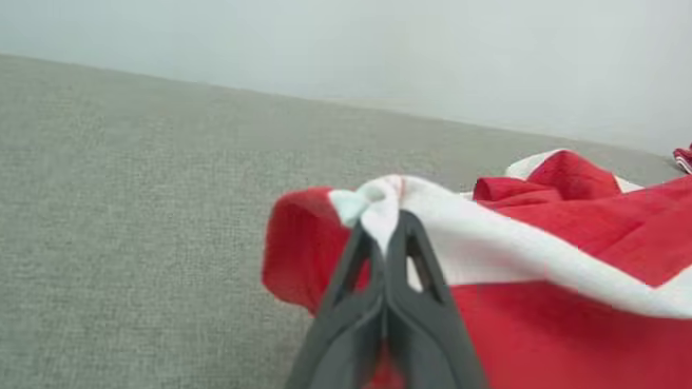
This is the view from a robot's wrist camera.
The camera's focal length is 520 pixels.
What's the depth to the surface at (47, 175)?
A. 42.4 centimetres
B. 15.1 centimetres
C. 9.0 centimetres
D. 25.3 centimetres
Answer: D. 25.3 centimetres
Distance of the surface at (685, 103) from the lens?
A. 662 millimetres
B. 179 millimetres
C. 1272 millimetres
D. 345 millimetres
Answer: A. 662 millimetres
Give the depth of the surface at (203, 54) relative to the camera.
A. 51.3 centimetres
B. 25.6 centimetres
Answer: A. 51.3 centimetres
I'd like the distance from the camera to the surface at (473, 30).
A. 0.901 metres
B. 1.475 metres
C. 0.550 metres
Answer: C. 0.550 metres
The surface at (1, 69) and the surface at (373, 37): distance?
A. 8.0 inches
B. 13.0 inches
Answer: B. 13.0 inches
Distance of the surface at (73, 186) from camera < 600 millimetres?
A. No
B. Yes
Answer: B. Yes
